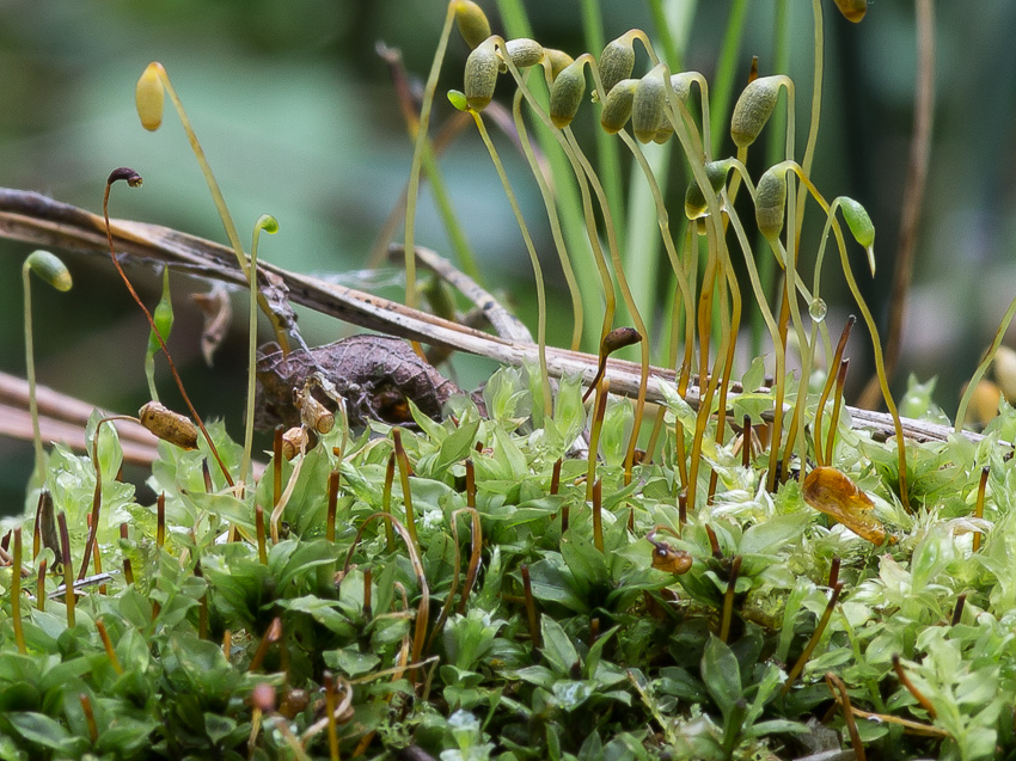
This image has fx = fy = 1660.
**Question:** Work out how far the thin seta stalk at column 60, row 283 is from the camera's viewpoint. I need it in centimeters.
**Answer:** approx. 7.9 centimeters

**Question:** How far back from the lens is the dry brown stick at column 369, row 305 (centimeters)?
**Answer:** approx. 8.9 centimeters

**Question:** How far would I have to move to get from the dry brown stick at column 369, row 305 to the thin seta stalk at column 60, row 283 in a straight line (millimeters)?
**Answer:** approx. 17 millimeters

